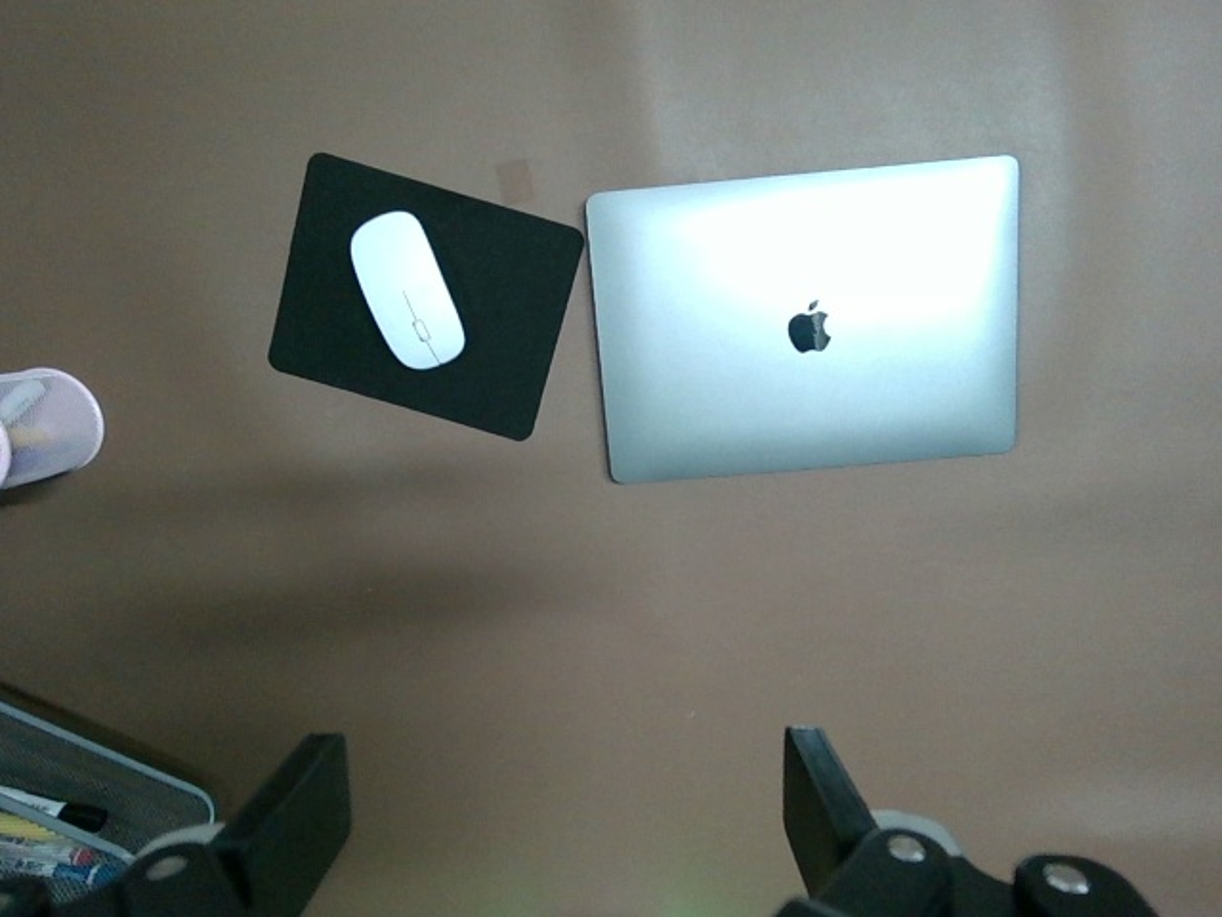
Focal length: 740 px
Could you tell me how long the white mouse near (401, 277) is in the real world, in meters? Format: JSON
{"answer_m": 0.110}
Width of the silver-grey laptop near (795, 323) greater than 0.1 metres? Format: JSON
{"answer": true}
Before I do anything, I need to know how wide the white mouse near (401, 277) is. Use meters. Format: JSON
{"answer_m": 0.054}
how far apart the silver-grey laptop near (795, 323) and the white mouse near (401, 277)
Use meters. Format: JSON
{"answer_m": 0.282}
So how far away from us is the silver-grey laptop near (795, 323) in this picture, in meters? Format: JSON
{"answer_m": 0.535}
